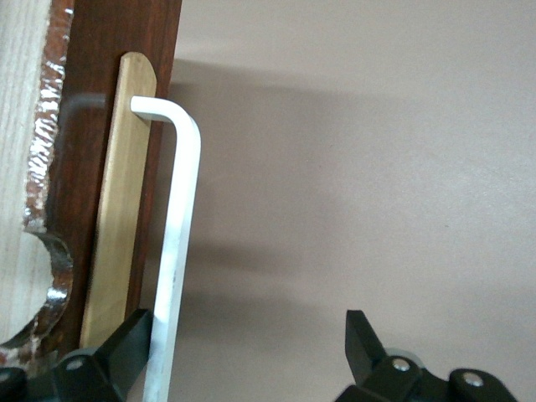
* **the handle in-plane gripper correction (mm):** left 43, up 106
